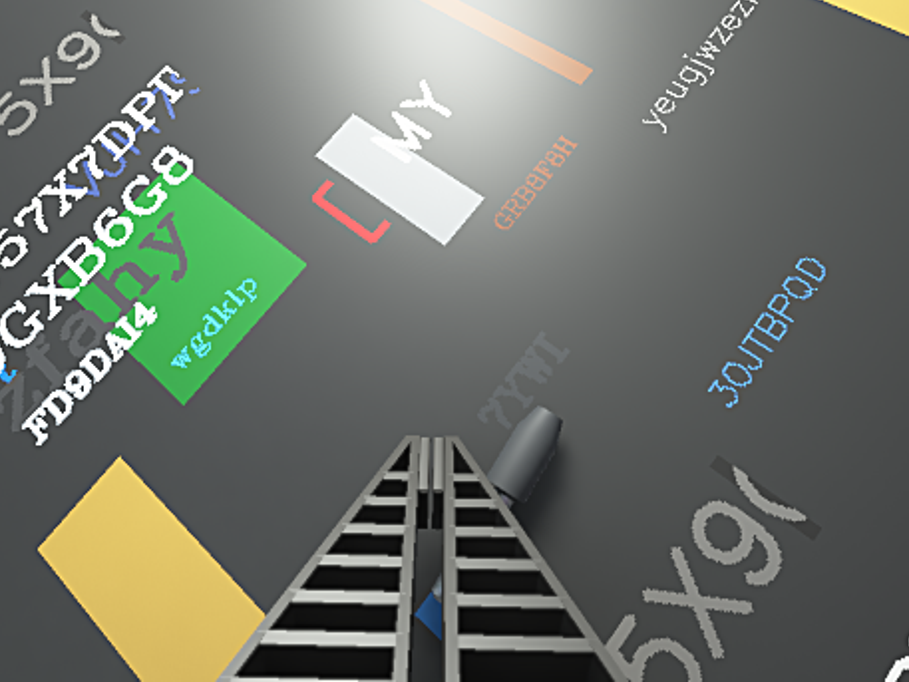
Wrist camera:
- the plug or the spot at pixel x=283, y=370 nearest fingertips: the plug
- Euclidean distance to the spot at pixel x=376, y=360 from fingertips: 3.7 cm
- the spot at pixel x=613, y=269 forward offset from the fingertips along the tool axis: 4.6 cm
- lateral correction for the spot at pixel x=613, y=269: right
